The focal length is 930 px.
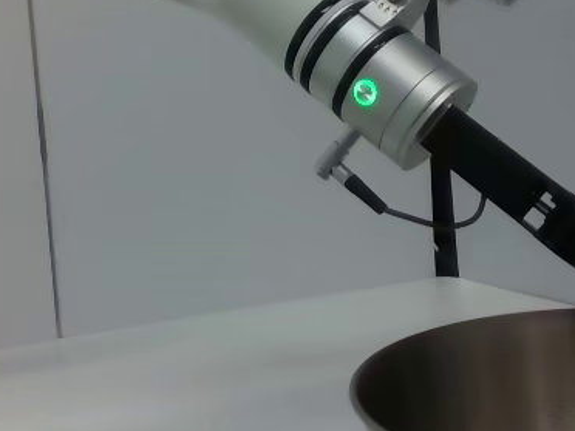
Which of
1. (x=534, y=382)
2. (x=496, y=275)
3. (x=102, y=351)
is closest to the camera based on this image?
(x=534, y=382)

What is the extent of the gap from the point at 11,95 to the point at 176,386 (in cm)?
30.7

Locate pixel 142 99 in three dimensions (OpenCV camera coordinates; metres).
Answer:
(-0.132, -0.106, 0.850)

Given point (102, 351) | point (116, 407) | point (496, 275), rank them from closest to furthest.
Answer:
point (116, 407), point (102, 351), point (496, 275)

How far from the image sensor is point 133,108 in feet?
2.780

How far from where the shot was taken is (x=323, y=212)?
3.083ft

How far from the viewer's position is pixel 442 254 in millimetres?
999

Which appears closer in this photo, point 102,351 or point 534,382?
point 534,382

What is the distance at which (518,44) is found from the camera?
851mm

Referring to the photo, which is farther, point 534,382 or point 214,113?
point 214,113

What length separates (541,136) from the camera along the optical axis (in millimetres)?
841

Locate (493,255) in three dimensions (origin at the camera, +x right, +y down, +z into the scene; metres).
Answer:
(0.203, 0.039, 0.933)

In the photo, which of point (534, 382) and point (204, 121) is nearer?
point (534, 382)

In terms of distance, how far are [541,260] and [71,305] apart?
0.430m

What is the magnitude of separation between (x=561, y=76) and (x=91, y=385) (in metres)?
0.464

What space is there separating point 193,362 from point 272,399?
0.398ft

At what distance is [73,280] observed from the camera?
0.843 m

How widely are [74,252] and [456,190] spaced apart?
39.4 centimetres

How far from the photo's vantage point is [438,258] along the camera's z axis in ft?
3.285

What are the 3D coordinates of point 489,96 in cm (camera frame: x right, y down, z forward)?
(19.3, -11.4, 90.0)

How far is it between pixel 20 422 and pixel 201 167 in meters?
0.333

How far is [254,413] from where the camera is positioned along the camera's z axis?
0.607 metres

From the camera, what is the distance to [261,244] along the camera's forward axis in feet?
3.004
